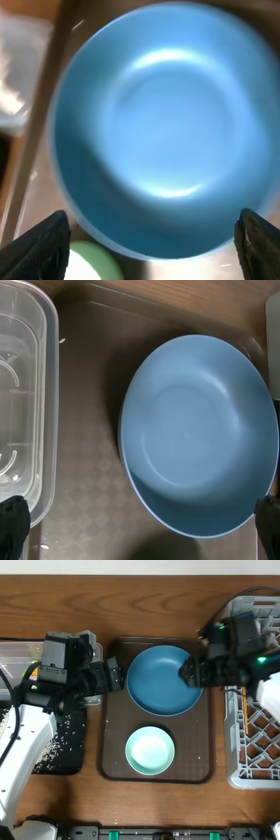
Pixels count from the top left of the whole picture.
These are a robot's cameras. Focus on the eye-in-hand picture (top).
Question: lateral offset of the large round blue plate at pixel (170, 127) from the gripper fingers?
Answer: Right 2.0 cm

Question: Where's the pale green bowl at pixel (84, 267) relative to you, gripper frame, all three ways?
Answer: Left 5.9 cm, down 13.1 cm, forward 8.8 cm

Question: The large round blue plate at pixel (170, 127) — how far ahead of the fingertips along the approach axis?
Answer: 15.0 cm

